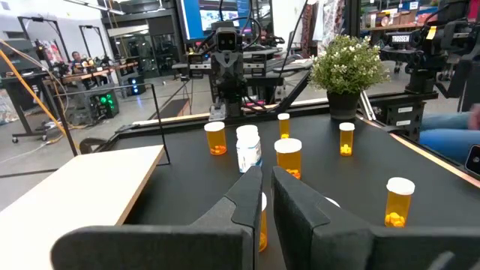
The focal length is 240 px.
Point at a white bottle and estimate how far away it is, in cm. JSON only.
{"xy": [249, 147], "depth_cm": 44.4}
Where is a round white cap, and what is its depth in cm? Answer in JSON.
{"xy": [400, 186], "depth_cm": 27.7}
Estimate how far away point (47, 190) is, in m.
0.400
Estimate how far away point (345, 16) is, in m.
0.669
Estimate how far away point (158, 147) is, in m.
0.524
